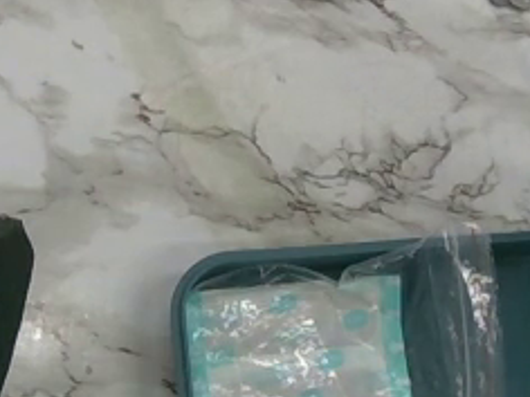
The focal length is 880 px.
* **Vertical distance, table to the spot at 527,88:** 0 cm.
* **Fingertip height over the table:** 21 cm.
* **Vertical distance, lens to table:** 35 cm.
